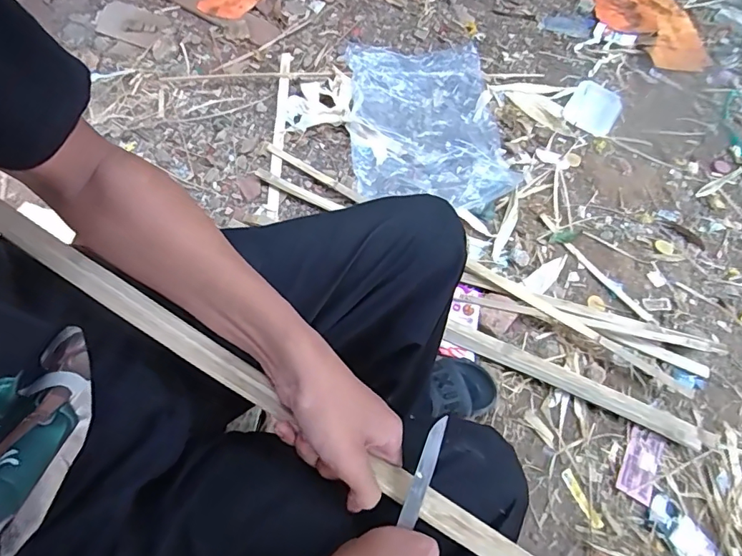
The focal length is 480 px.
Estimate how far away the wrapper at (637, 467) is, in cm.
82.6
